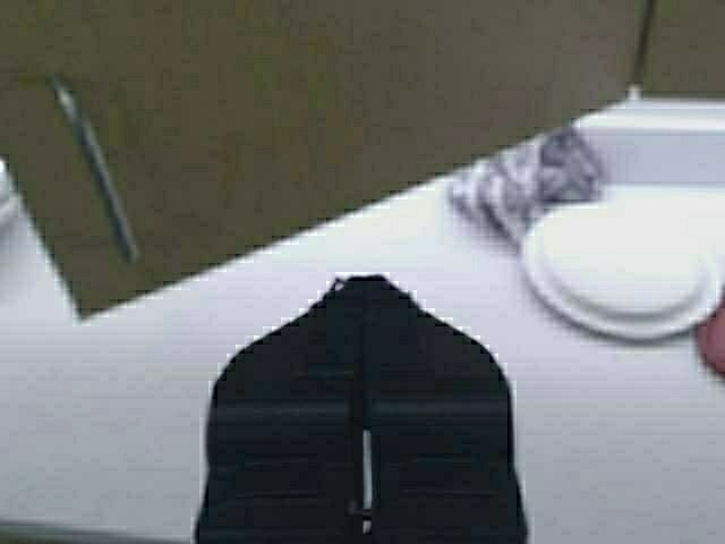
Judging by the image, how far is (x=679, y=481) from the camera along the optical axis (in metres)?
0.688

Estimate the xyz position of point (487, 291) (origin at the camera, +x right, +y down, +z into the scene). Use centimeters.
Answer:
(11.3, 4.7, 89.3)

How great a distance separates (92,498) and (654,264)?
67.0cm

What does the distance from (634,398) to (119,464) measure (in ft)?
1.766

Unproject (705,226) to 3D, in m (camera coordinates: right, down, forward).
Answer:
(0.400, -0.035, 0.937)

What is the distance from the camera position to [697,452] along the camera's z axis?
70.9 centimetres

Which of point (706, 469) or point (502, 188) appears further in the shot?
point (502, 188)

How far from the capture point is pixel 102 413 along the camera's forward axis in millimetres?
795

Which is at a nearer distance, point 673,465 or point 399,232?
point 673,465

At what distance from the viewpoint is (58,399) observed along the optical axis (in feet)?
2.670

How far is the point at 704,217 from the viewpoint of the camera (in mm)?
934

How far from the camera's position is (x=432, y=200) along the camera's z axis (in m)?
1.033

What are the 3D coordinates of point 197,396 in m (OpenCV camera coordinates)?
(-0.219, 0.159, 0.804)

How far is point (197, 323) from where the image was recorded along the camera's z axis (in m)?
0.888

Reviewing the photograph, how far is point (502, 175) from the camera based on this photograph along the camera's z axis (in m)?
0.972

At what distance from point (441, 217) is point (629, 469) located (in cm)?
43.4

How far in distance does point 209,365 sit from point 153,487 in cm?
15.9

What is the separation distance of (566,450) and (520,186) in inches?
15.05

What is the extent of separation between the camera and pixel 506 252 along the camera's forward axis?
0.944 meters

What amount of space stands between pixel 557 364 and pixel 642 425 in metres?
0.111
